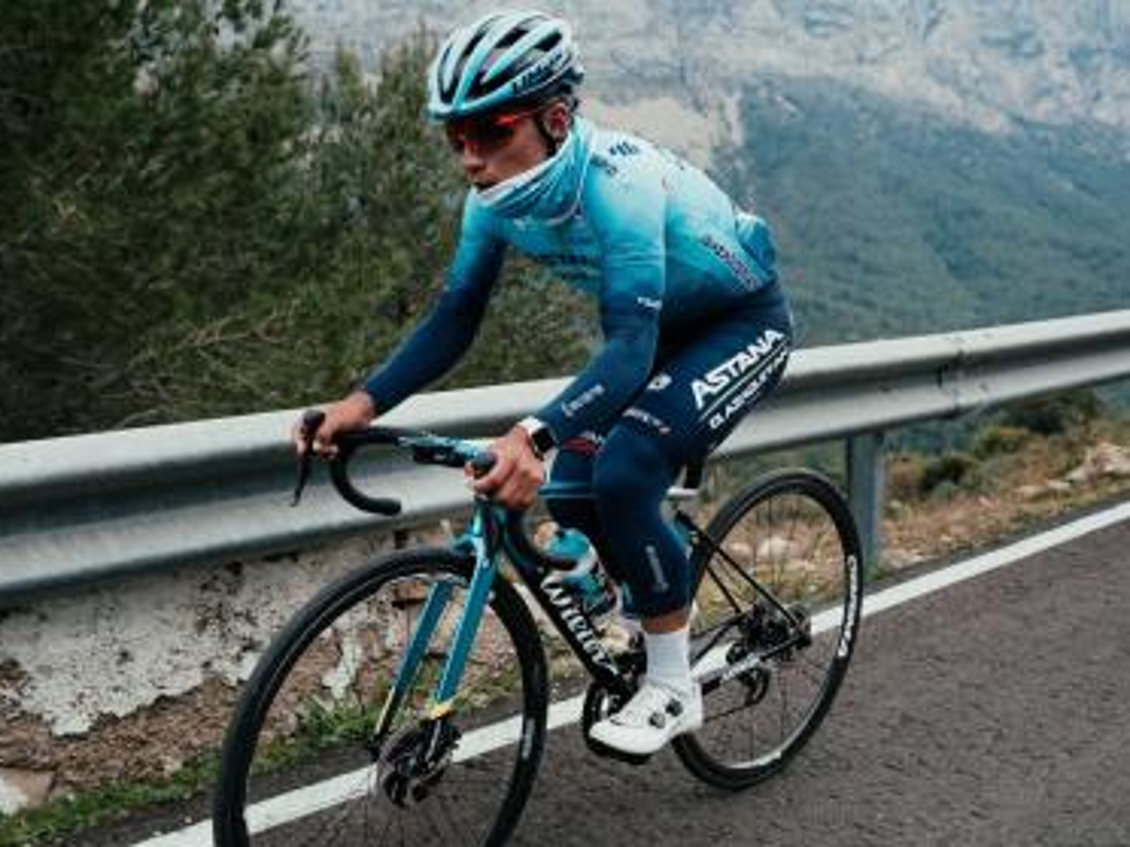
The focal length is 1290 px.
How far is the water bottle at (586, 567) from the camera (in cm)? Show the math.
Endpoints: (556, 529), (601, 616)
Physical span ≈ 25.5 cm
Apparent span = √((601 - 556)² + (616 - 529)²) = 98 px
Depth = focal length · physical span / apparent span = 1290 · 25.5 / 98 = 335.7 cm
